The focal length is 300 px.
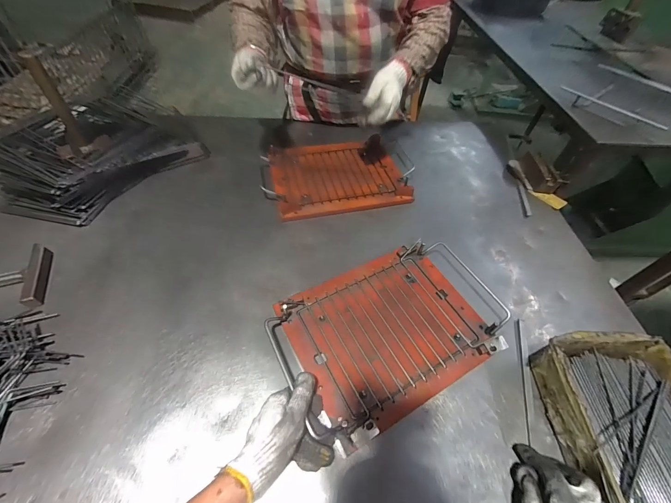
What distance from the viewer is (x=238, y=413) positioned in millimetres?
426

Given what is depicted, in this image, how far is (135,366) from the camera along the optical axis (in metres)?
0.450

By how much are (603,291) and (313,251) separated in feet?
1.885

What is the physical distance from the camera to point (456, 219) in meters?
0.681

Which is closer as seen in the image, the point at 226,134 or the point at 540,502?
the point at 540,502

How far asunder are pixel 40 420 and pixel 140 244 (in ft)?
0.963

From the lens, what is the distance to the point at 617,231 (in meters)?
1.552

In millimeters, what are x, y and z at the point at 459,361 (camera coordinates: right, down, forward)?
(195, 173, 477)

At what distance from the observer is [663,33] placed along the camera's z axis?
1041 mm

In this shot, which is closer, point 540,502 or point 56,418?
point 540,502

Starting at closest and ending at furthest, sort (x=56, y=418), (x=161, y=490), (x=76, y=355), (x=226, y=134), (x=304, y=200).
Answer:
(x=161, y=490) < (x=56, y=418) < (x=76, y=355) < (x=304, y=200) < (x=226, y=134)

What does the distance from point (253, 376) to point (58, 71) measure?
7.183 feet

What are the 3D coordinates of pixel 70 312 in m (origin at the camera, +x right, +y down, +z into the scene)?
(-0.430, 0.100, 0.494)

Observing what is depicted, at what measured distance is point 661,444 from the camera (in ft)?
1.259

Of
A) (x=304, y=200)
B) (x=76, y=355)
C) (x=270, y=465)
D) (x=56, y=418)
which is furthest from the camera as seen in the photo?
(x=304, y=200)

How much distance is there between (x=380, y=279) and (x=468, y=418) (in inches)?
9.80

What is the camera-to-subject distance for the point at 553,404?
0.435 meters

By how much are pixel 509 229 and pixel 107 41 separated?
2.677 meters

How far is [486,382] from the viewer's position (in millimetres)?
470

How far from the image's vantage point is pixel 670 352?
0.441m

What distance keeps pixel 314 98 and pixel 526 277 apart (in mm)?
673

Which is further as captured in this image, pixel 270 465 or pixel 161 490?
pixel 161 490

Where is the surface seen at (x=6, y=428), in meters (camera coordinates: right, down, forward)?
(-0.423, 0.228, 0.392)
